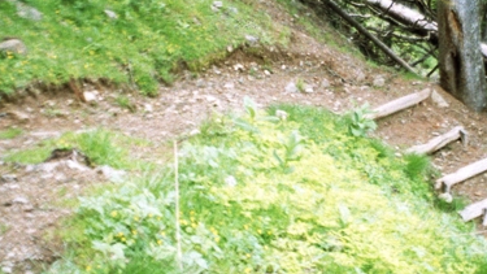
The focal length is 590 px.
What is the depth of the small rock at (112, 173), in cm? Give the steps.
Endpoints: (95, 167), (125, 176)
Physical span ≈ 23.1 cm
Apparent span = √((125 − 95)² + (176 − 167)²) = 31 px
Depth = focal length × physical span / apparent span = 590 × 23.1 / 31 = 439.6 cm
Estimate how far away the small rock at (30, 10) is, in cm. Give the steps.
Endpoints: (15, 7), (42, 18)
Physical span ≈ 30.4 cm
Apparent span = √((42 − 15)² + (18 − 7)²) = 29 px
Depth = focal length × physical span / apparent span = 590 × 30.4 / 29 = 618.5 cm
